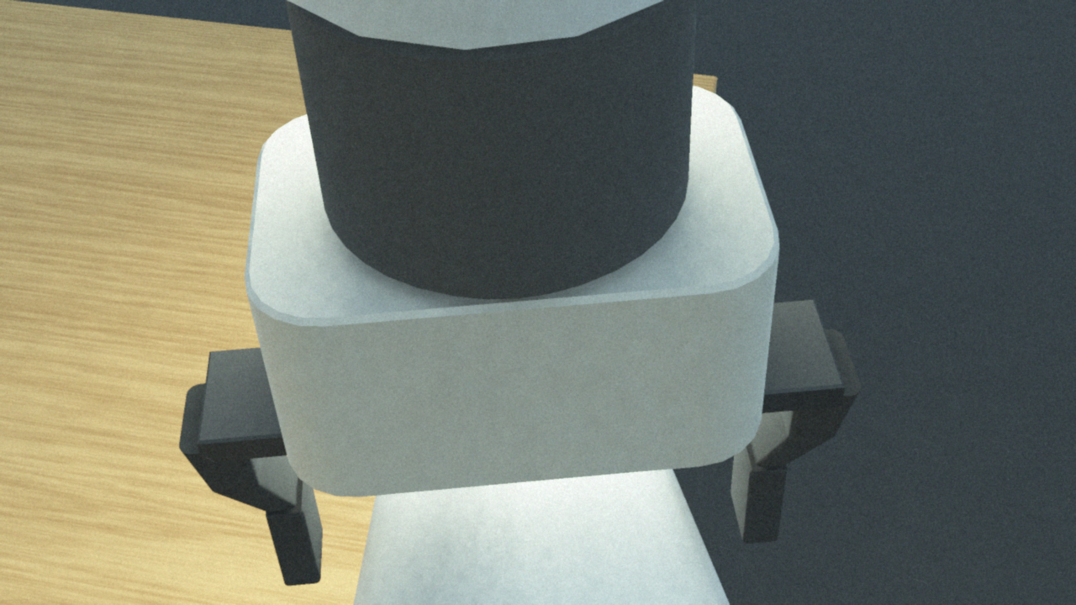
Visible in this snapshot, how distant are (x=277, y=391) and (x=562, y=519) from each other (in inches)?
2.61

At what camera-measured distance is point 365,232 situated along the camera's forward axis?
20.2cm

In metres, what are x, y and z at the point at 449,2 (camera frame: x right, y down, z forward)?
(-0.011, -0.036, 0.165)

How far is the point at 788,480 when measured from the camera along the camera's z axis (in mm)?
1936

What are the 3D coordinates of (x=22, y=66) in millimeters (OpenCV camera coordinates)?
(-446, -204, 1176)

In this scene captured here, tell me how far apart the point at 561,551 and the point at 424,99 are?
0.342 feet

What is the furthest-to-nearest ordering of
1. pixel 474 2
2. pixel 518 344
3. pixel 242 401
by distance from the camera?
pixel 242 401 > pixel 518 344 > pixel 474 2

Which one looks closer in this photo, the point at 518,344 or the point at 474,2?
the point at 474,2

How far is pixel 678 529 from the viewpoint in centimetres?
27.2

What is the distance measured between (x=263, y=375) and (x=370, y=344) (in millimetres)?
54

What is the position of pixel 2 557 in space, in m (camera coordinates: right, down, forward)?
(-0.293, 0.139, 0.743)

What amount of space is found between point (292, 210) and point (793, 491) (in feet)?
5.797

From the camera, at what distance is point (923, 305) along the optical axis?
7.391 feet

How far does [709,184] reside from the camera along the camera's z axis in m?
0.223

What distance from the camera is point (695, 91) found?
24.3 centimetres

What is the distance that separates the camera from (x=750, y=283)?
0.678ft

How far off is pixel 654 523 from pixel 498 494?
0.102ft

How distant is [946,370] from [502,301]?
2.029 m

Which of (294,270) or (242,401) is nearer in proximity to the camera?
(294,270)

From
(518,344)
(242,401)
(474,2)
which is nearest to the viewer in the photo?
(474,2)

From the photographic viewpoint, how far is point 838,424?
0.259 meters

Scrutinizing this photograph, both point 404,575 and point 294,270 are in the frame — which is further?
point 404,575

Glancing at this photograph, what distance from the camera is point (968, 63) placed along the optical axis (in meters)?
2.909
